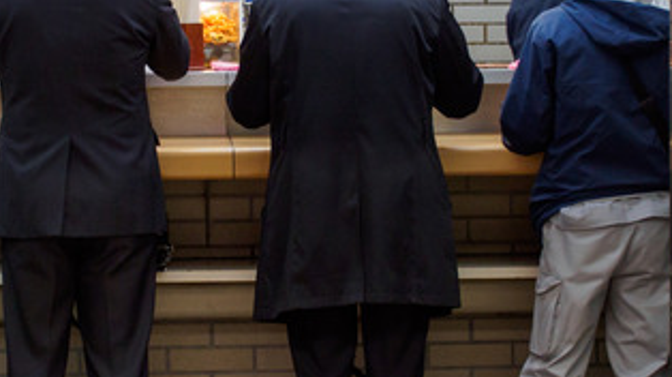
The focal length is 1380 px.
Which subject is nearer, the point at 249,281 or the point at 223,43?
the point at 249,281

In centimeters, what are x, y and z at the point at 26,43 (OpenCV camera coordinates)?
(-92, -43, 408)

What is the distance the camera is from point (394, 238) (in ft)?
13.8

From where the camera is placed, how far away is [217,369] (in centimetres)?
482

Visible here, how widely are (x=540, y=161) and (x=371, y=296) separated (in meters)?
0.81

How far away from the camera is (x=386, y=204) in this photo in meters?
4.21

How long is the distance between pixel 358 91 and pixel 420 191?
364 millimetres

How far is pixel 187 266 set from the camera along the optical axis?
472 cm

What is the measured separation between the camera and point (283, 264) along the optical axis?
4.23 m

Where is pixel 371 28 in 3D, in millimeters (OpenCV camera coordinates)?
(108, -487, 4198)

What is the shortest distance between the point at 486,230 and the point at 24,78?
1732 millimetres

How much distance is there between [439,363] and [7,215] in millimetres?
1635

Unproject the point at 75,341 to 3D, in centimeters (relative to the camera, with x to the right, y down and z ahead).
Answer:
(-89, 52, 472)

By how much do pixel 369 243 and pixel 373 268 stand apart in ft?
0.26

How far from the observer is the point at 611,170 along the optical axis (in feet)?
14.3

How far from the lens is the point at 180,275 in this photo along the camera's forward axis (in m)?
4.62

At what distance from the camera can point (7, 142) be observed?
4154mm

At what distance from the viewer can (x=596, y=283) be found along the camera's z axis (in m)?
4.40

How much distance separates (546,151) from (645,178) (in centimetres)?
33

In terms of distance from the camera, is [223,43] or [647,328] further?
[223,43]
